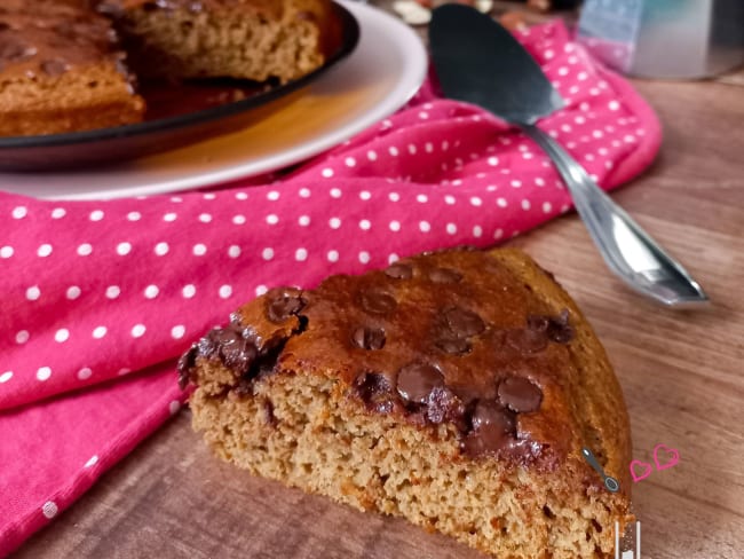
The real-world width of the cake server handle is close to 18 millimeters.
